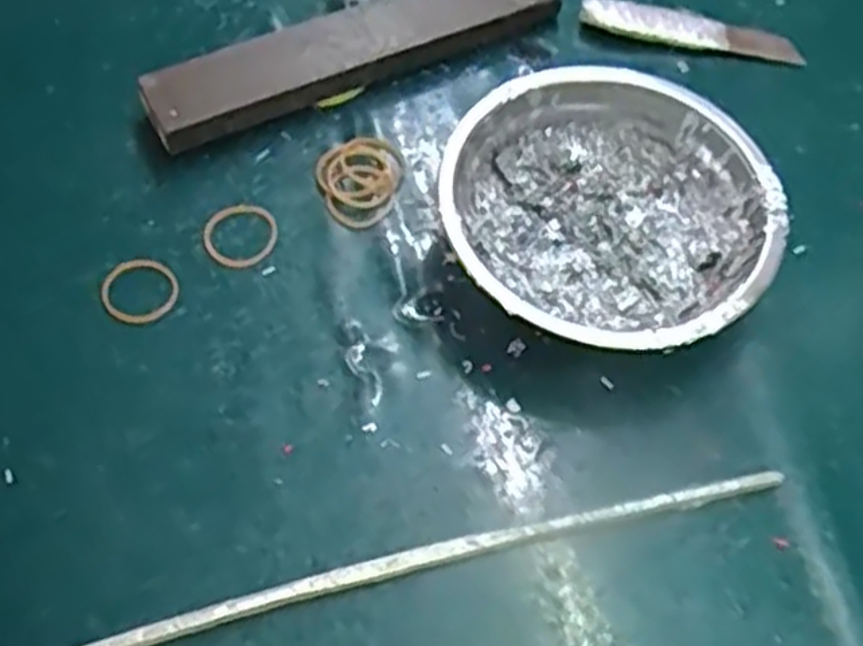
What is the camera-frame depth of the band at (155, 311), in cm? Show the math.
Edges: (99, 292), (179, 292)
True span parallel to the image plane ≈ 3.2 cm
Span in pixels = 179 - 99 = 80 px
Focal length ≈ 940 px
Distance from the camera = focal length × true span / span in pixels = 940 × 3.2 / 80 = 37.6 cm
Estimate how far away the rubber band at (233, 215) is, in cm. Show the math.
Edges: (202, 234), (278, 234)
True span parallel to the image plane ≈ 3.2 cm
Span in pixels = 278 - 202 = 76 px
Distance from the camera = focal length × true span / span in pixels = 940 × 3.2 / 76 = 39.6 cm
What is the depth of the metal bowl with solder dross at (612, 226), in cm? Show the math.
Edges: (439, 215), (790, 215)
True span parallel to the image plane ≈ 13.8 cm
Span in pixels = 790 - 439 = 351 px
Distance from the camera = focal length × true span / span in pixels = 940 × 13.8 / 351 = 37.0 cm
